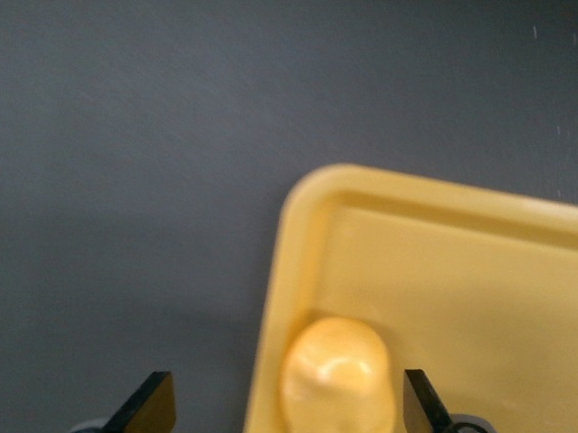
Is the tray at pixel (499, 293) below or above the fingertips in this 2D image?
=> Above.
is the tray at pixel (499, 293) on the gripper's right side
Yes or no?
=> Yes.
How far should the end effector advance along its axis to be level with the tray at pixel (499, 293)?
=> About 3.4 in.
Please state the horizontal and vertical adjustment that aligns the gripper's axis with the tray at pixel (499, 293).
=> Right 5.0 in / up 1.0 in.
